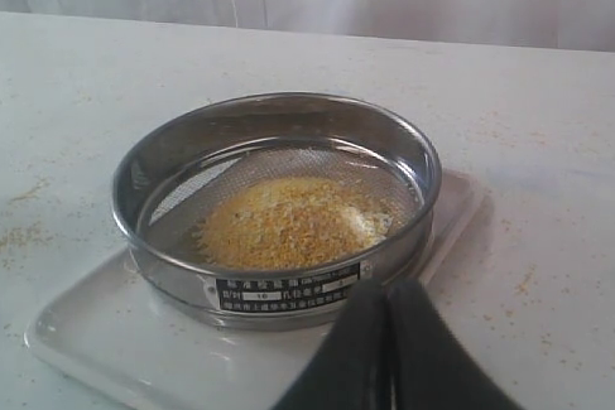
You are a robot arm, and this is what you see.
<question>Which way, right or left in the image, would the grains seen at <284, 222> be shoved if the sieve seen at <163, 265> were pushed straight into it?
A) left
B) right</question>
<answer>B) right</answer>
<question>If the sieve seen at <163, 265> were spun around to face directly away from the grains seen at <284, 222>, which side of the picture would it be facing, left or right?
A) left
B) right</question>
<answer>A) left</answer>
